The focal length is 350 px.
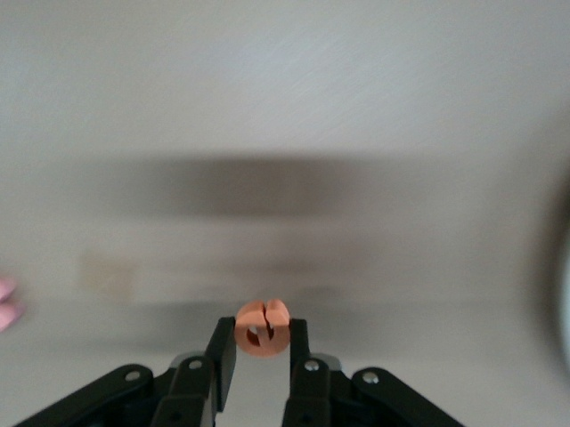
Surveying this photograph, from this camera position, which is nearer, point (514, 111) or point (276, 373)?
point (514, 111)

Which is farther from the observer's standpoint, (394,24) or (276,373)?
(276,373)

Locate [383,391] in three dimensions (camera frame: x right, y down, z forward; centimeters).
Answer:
(2.9, 5.3, 10.3)

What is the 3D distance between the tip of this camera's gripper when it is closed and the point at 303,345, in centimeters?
3.6

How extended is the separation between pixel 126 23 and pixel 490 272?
205 millimetres

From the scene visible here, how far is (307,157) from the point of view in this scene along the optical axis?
16.0 centimetres

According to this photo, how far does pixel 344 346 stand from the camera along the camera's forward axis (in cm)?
18.1

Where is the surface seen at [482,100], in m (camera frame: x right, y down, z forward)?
(0.086, -0.051, 0.152)

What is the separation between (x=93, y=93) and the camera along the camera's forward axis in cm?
15.7

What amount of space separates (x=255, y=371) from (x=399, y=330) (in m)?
0.08

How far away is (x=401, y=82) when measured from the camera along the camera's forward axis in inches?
5.96

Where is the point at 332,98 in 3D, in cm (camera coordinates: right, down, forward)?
(2.0, -5.2, 15.4)

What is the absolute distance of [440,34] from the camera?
0.15 metres

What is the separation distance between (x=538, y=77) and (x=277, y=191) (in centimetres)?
12.5

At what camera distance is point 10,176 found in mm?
168

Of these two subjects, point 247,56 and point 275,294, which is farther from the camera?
point 275,294

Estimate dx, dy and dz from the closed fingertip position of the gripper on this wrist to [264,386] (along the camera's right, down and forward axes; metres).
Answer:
(-0.002, 0.035, 0.025)

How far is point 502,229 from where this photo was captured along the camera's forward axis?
16.3cm

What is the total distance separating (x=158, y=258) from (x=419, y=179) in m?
0.13

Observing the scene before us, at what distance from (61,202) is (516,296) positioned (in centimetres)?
23.0

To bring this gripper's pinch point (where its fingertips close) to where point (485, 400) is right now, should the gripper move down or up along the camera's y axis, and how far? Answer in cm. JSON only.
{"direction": "down", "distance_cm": 4.0}

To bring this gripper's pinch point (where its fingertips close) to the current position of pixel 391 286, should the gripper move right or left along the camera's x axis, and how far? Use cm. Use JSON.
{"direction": "right", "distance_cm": 6.3}

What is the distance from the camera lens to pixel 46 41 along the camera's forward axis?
6.02 inches

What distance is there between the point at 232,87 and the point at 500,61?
0.12 meters

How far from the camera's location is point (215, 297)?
178 mm
